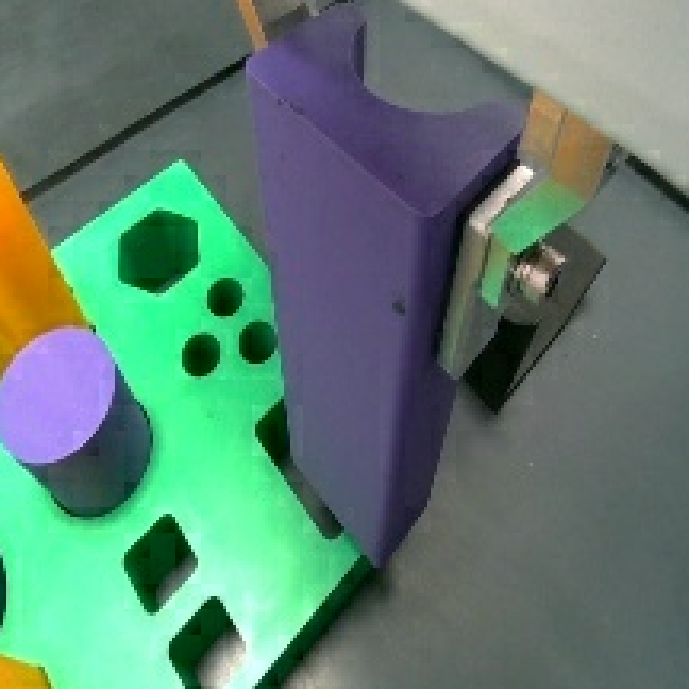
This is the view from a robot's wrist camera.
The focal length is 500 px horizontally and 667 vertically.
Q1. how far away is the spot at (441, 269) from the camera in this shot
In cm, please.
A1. Somewhere near 11.5 centimetres.

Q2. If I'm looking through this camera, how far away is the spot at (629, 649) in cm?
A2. Approximately 26.4 centimetres.

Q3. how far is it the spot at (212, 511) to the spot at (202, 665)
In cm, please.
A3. About 6.7 centimetres, straight-line.

